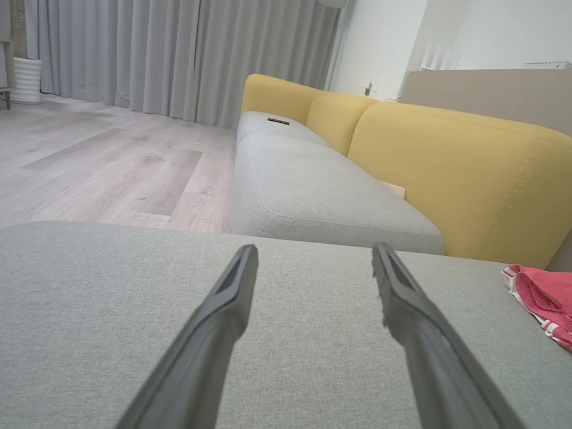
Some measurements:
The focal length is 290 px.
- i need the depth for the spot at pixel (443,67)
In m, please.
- 1.762 meters.
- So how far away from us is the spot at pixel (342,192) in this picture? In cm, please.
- 83.4 centimeters.
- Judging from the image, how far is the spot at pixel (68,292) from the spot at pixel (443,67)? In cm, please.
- 214.7 centimeters.
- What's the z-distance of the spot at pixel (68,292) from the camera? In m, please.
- 0.288 meters.
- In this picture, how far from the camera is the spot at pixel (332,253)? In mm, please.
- 464 millimeters.
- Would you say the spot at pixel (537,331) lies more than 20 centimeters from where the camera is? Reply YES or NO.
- YES.
